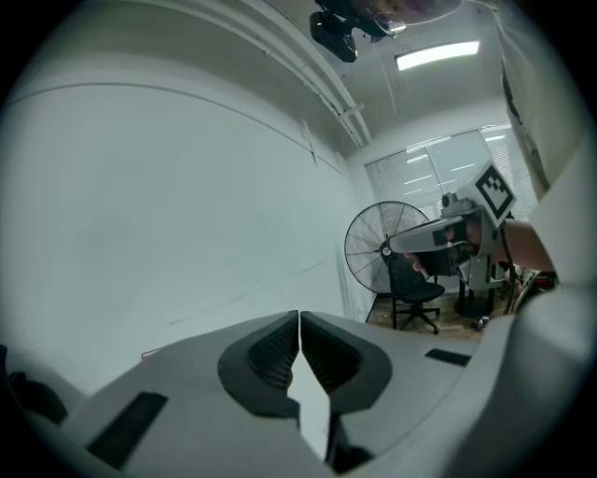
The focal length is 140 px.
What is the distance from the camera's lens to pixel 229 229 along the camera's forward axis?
0.559 meters

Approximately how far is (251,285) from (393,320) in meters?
1.339

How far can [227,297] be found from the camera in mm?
493

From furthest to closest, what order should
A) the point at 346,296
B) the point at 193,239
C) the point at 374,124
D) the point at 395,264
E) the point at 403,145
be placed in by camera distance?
the point at 374,124
the point at 403,145
the point at 346,296
the point at 395,264
the point at 193,239

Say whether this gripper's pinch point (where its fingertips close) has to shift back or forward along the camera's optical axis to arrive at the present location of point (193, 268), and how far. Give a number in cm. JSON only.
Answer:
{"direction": "forward", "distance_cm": 31.5}

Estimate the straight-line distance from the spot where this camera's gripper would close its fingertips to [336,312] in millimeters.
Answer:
1144

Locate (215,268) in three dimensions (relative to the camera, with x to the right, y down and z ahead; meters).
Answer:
(-0.310, 0.106, 0.487)

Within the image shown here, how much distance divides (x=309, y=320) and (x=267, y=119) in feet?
4.287

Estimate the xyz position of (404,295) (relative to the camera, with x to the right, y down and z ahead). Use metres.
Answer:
(1.134, 0.584, 1.223)

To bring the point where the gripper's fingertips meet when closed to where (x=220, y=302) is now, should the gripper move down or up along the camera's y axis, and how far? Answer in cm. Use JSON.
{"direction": "down", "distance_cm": 18.0}

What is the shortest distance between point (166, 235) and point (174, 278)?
0.482ft

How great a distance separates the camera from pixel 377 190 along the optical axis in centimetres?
209.8

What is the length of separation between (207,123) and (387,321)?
2545mm

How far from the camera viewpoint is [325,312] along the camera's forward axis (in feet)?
3.129

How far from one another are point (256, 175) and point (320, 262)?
2.381 ft

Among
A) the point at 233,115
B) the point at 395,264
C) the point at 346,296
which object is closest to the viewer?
the point at 233,115

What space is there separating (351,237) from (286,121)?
1.252 m

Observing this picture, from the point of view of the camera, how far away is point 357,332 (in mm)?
65

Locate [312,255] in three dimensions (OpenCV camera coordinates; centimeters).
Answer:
(10.2, 10.3, 96.5)

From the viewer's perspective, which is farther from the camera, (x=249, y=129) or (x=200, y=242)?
(x=249, y=129)

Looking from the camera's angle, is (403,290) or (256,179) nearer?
(256,179)

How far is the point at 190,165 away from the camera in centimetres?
46.0

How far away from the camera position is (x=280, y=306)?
2.211 ft

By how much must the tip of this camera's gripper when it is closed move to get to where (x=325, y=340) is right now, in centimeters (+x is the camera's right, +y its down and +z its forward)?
(0.9, 0.6, -3.7)

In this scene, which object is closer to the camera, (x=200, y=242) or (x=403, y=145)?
(x=200, y=242)

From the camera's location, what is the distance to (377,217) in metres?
1.076

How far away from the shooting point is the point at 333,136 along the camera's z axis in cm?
221.7
